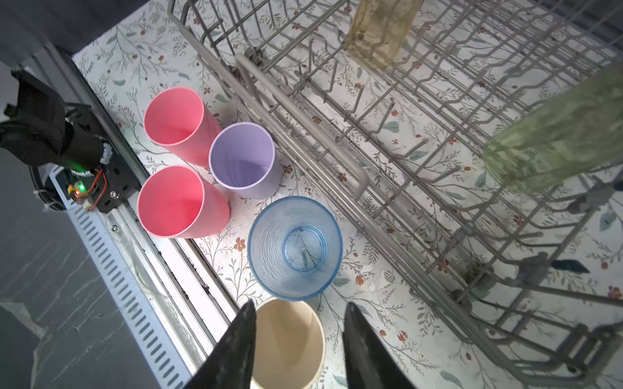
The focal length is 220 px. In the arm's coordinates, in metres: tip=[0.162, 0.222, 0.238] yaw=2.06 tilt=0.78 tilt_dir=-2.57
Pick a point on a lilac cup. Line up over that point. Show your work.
Lilac cup: pixel (245, 168)
Where the gripper would land: (311, 293)
Error right in the image ≈ -0.105 m
Error up in the image ≈ 0.153 m
Image right, in the arm's axes = (cos(yaw), sin(yaw)) = (cos(2.06), sin(2.06)) = (-0.470, 0.883)
Image up, in the arm's axes = (-sin(yaw), cos(yaw)) = (-0.883, -0.470)
Move = error right * image right + error up * image up = -0.105 * (-0.470, 0.883) + 0.153 * (-0.883, -0.470) = (-0.086, -0.165) m
New position = tip + move = (0.162, 0.222) + (-0.086, -0.165) = (0.076, 0.057) m
Length of the move = sqrt((-0.086)^2 + (-0.165)^2) = 0.186 m
Lined up before moving (within 0.02 m)? 0.186 >= 0.02, so no
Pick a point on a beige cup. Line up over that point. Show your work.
Beige cup: pixel (299, 358)
Where the gripper would land: (311, 293)
Error right in the image ≈ -0.017 m
Error up in the image ≈ -0.074 m
Image right, in the arm's axes = (cos(yaw), sin(yaw)) = (cos(2.06), sin(2.06)) = (-0.470, 0.883)
Image up, in the arm's axes = (-sin(yaw), cos(yaw)) = (-0.883, -0.470)
Move = error right * image right + error up * image up = -0.017 * (-0.470, 0.883) + (-0.074) * (-0.883, -0.470) = (0.073, 0.020) m
New position = tip + move = (0.162, 0.222) + (0.073, 0.020) = (0.235, 0.242) m
Length of the move = sqrt(0.073^2 + 0.020^2) = 0.076 m
Lined up before moving (within 0.02 m)? 0.076 >= 0.02, so no
